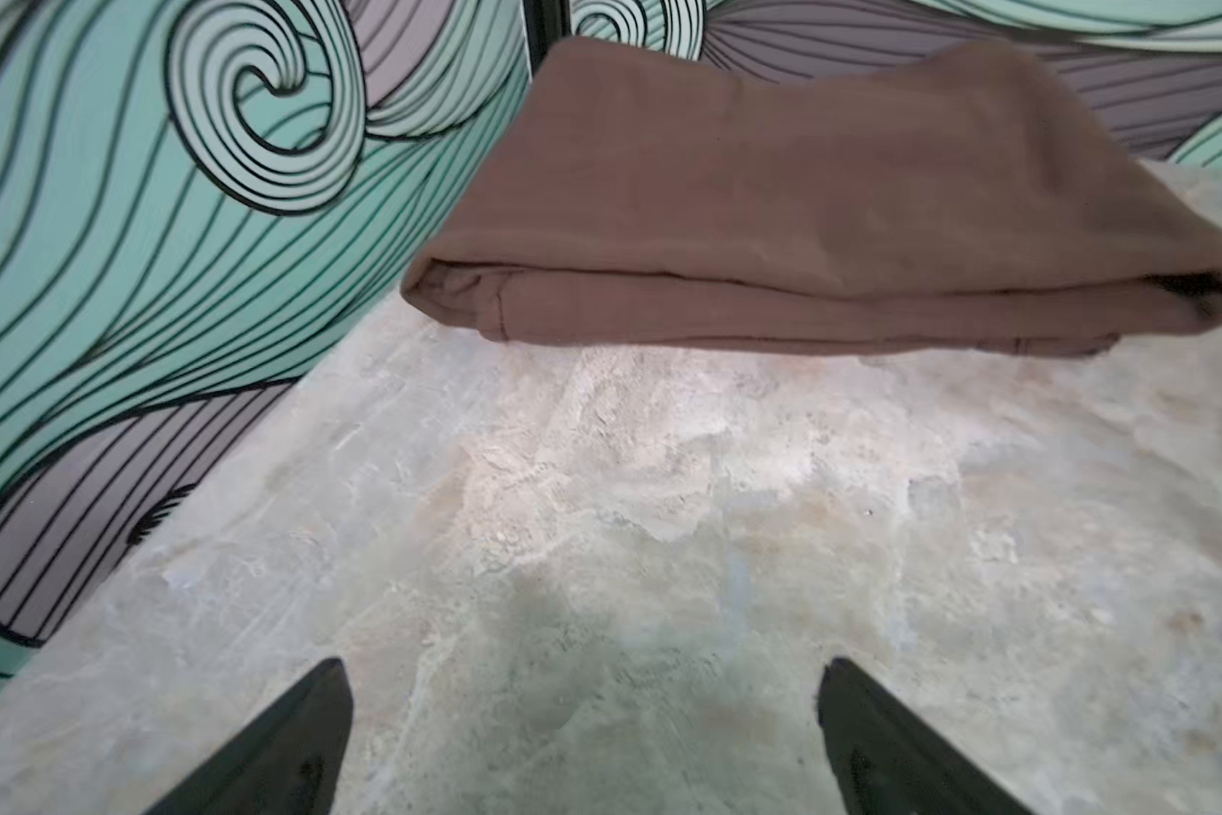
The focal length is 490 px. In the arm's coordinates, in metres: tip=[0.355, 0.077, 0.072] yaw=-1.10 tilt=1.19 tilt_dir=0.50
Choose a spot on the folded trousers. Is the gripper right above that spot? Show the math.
Folded trousers: pixel (803, 199)
Where the gripper would land: (594, 743)
Error right in the image ≈ 0.117 m
Error up in the image ≈ 0.217 m
Image right, in the arm's axes = (cos(yaw), sin(yaw)) = (cos(-1.10), sin(-1.10)) = (0.454, -0.891)
Image up, in the arm's axes = (-sin(yaw), cos(yaw)) = (0.891, 0.454)
Move = error right × image right + error up × image up = 0.117 × (0.454, -0.891) + 0.217 × (0.891, 0.454) = (0.246, -0.006) m
New position = tip + move = (0.355, 0.077) + (0.246, -0.006) = (0.601, 0.071) m
Distance to move = √(0.246² + (-0.006)²) = 0.246 m
Lined up (within 0.02 m)? 0.246 ≥ 0.02, so no
